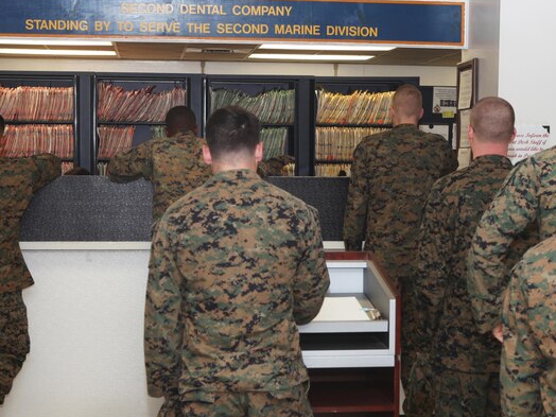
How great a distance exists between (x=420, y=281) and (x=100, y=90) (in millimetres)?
4171

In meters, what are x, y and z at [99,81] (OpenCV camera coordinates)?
(-1.49, -1.06, 6.75)

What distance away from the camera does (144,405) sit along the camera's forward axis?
4.50m

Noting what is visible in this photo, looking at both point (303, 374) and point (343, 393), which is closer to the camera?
point (303, 374)

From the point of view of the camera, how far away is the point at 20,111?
21.7ft

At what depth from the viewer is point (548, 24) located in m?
4.91

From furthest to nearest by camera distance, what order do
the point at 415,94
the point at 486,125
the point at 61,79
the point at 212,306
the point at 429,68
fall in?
the point at 429,68 → the point at 61,79 → the point at 415,94 → the point at 486,125 → the point at 212,306

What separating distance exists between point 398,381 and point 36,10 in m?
3.16

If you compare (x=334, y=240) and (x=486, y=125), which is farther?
(x=334, y=240)

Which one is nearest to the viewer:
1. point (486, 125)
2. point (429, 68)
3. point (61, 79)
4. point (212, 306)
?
point (212, 306)

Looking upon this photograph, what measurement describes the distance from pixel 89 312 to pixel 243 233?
2460 mm

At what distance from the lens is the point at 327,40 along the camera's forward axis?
510 centimetres

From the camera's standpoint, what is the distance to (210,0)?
4.98 metres

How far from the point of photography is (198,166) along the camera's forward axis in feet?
13.8

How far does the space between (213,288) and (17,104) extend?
4.90 meters

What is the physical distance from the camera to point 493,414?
120 inches

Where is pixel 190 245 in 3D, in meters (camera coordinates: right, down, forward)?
(-0.24, 0.10, 2.26)

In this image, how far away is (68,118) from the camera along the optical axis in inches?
260

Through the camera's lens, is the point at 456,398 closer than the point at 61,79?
Yes

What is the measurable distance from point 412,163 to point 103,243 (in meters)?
1.70

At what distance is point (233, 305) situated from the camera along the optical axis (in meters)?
2.26

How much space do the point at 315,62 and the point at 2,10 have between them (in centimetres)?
441

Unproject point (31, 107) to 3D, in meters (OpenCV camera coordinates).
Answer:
(-2.01, -0.82, 6.62)
